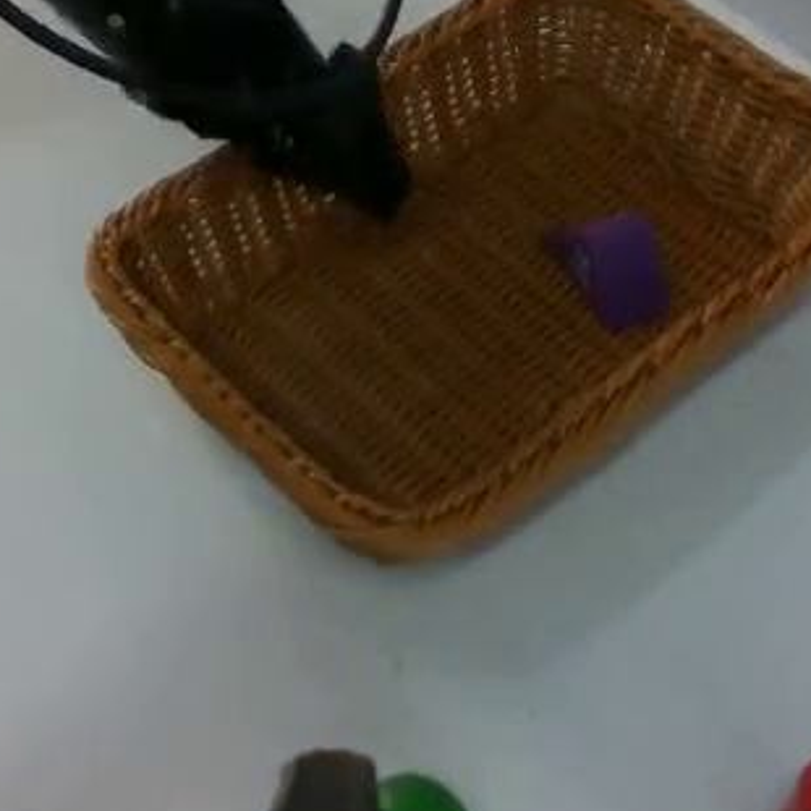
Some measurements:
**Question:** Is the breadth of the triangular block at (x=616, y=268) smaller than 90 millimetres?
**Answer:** Yep

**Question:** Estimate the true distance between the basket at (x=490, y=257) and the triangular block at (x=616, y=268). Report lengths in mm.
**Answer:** About 60 millimetres

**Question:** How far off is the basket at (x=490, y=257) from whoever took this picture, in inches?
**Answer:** About 27 inches

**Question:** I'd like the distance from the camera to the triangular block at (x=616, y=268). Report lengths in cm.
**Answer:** About 66 centimetres

